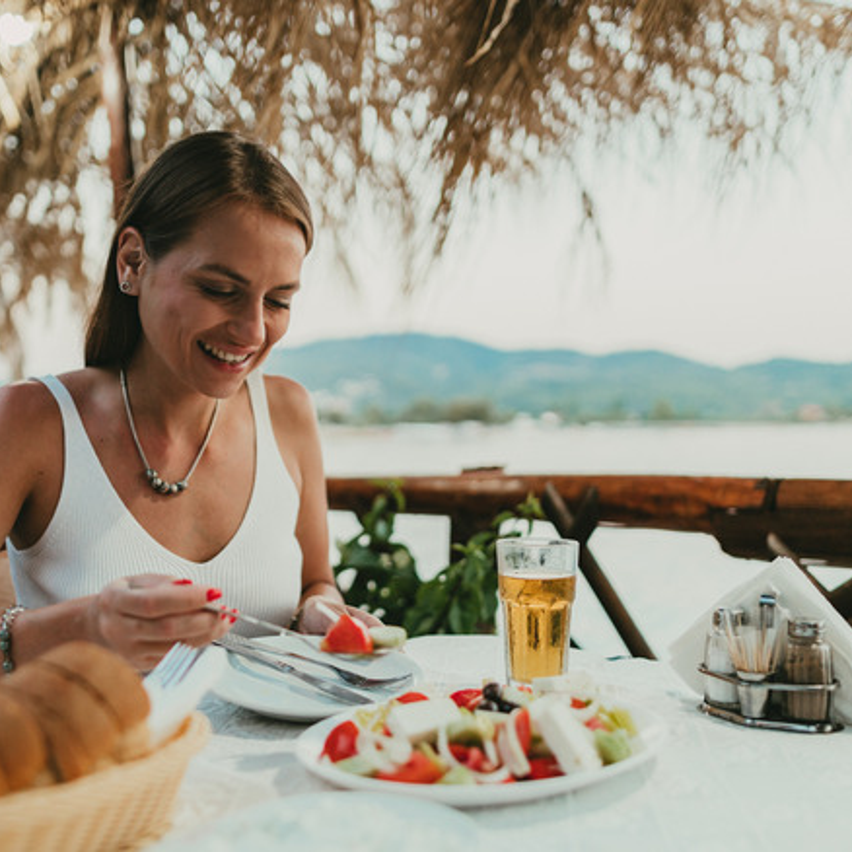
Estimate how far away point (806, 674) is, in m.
1.003
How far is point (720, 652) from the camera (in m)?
1.055
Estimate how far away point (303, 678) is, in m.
1.079
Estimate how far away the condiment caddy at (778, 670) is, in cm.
102.0
